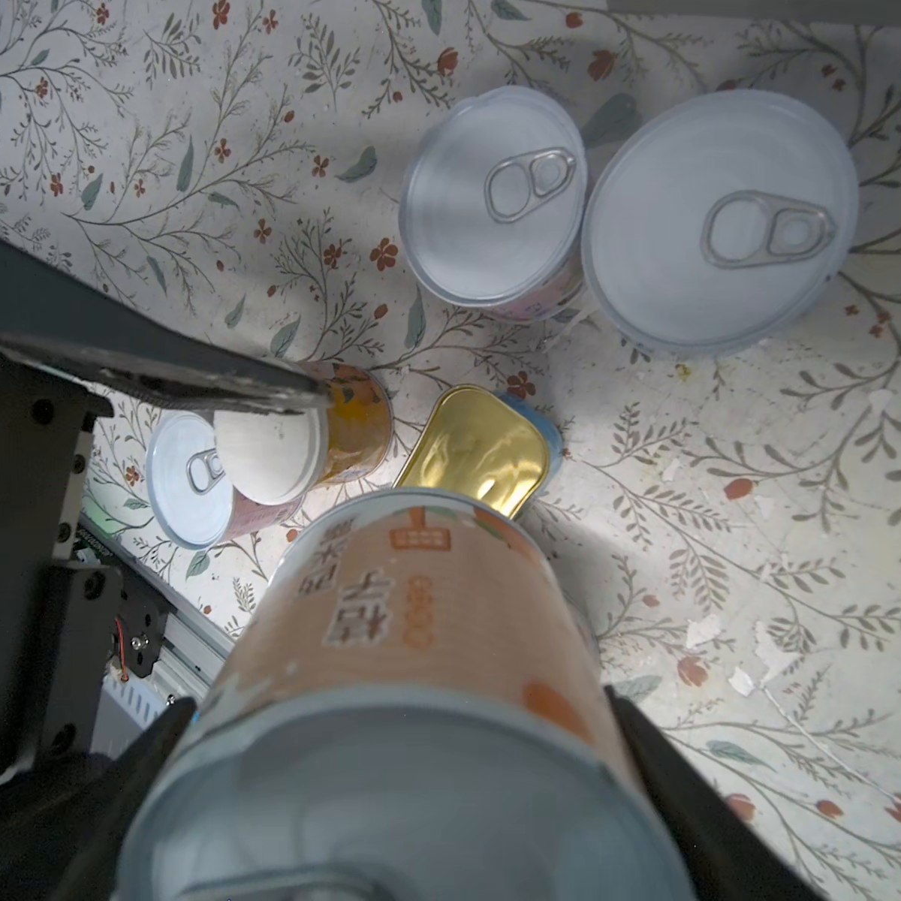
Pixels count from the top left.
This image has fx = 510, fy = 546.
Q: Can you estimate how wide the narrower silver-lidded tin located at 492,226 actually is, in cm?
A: Around 7.3cm, I'd say.
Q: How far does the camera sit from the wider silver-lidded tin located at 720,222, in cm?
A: 16.0cm or so.
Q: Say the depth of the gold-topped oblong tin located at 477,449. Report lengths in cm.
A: Approximately 21.6cm.
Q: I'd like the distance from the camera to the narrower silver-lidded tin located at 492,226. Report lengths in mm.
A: 194mm from the camera.
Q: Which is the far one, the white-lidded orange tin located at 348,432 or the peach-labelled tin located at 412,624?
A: The white-lidded orange tin is more distant.
